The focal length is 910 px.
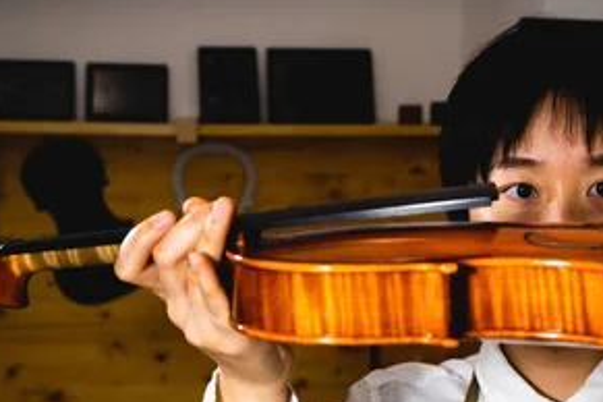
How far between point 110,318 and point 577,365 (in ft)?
5.74

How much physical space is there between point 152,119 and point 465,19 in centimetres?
97

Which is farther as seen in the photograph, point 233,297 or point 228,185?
point 228,185

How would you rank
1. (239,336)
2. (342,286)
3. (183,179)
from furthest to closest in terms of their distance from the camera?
(183,179) > (239,336) > (342,286)

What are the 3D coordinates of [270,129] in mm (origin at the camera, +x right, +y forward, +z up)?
(-79, 2486, 189)

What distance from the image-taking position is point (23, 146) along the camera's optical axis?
2.63m

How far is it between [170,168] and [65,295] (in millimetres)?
468

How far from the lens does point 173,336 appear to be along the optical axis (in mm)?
2682

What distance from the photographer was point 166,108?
8.71ft

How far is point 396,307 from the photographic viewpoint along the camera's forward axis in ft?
2.40

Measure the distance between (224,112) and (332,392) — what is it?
2.84ft

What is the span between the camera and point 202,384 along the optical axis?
2.69 meters

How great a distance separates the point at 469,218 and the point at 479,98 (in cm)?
17

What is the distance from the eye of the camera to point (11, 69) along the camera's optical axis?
2625 mm

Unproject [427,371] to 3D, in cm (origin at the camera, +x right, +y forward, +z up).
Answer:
(18, 130, -25)

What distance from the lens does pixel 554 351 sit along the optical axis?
3.88ft

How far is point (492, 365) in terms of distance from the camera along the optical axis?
1.22 m

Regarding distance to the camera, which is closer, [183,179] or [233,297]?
[233,297]

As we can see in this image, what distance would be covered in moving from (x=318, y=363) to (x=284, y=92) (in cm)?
79

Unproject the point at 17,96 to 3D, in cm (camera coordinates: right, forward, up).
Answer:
(-76, 262, 28)

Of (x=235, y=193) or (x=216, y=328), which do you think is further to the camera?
(x=235, y=193)

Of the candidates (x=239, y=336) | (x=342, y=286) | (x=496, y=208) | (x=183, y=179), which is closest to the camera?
(x=342, y=286)

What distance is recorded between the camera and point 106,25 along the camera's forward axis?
2.71 metres
